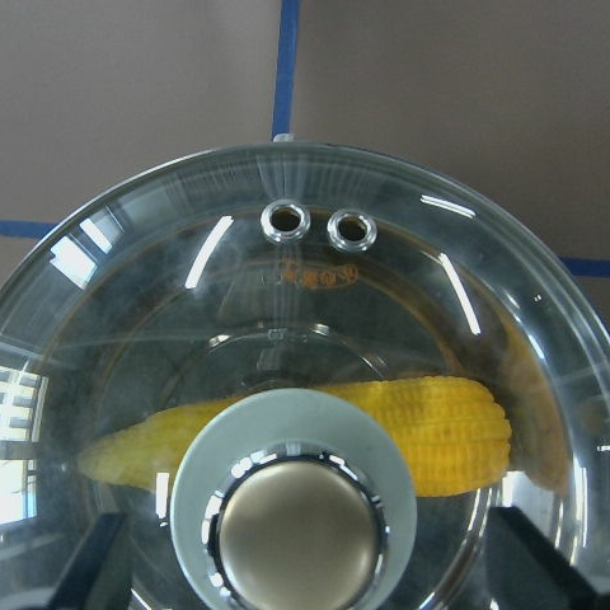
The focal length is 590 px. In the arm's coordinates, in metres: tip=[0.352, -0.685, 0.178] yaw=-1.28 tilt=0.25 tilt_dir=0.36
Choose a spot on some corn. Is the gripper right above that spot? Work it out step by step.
Corn: pixel (450, 431)
Spot straight below the gripper: (304, 521)
Offset right in the image ≈ 0.063 m
Offset up in the image ≈ 0.019 m
Image right, in the arm's axes = (cos(yaw), sin(yaw)) = (cos(-1.28), sin(-1.28)) = (0.287, -0.958)
Image up, in the arm's axes = (-sin(yaw), cos(yaw)) = (0.958, 0.287)
Move = offset right × image right + offset up × image up = 0.063 × (0.287, -0.958) + 0.019 × (0.958, 0.287) = (0.036, -0.055) m
Goal = tip + move = (0.352, -0.685) + (0.036, -0.055) = (0.388, -0.740) m
Distance to move = √(0.036² + (-0.055)²) = 0.066 m
Lined up (within 0.02 m)? 0.066 ≥ 0.02, so no
